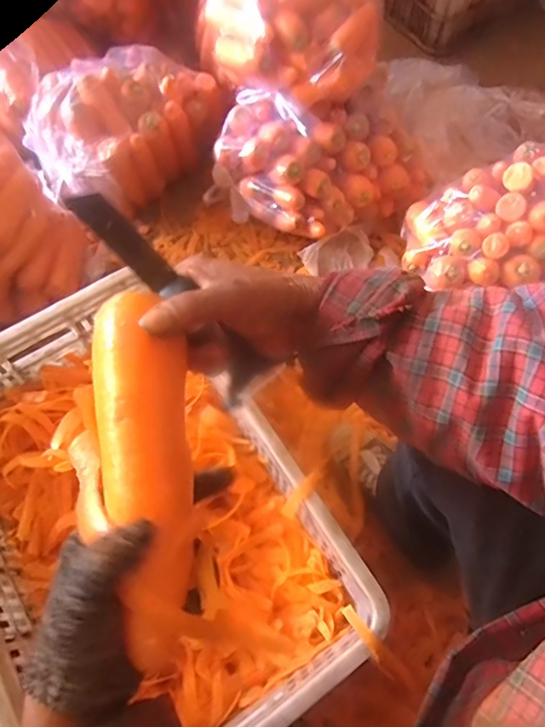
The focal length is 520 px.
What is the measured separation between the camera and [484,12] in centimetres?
116.2

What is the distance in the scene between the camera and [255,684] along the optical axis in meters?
0.589

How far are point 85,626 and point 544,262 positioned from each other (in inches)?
29.89

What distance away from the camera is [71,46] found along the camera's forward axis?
0.986 m

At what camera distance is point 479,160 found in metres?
1.014

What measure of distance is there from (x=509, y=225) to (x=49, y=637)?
773mm

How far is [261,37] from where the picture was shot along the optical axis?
0.752m

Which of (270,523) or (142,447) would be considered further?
(270,523)

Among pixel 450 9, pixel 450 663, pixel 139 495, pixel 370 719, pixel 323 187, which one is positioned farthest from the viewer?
pixel 450 9

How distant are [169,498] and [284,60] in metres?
0.717

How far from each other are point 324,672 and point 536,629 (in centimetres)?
20.0

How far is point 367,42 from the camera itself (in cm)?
79.3

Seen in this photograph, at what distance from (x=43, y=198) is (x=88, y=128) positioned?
0.522ft

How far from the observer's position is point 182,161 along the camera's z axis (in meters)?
0.972

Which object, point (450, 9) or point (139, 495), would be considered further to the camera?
point (450, 9)

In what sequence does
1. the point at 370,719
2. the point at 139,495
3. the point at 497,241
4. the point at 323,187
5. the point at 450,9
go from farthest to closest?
the point at 450,9 → the point at 323,187 → the point at 497,241 → the point at 370,719 → the point at 139,495

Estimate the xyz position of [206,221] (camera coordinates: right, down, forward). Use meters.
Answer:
(-0.127, -0.273, 0.995)

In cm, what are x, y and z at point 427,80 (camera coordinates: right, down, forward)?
(29.7, -54.4, 99.2)

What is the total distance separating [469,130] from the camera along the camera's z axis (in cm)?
102.3

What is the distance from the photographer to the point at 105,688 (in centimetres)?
25.9

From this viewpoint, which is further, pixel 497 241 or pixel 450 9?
pixel 450 9

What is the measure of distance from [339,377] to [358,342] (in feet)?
0.107

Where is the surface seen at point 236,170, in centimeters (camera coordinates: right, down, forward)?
(-6.2, -33.0, 88.3)
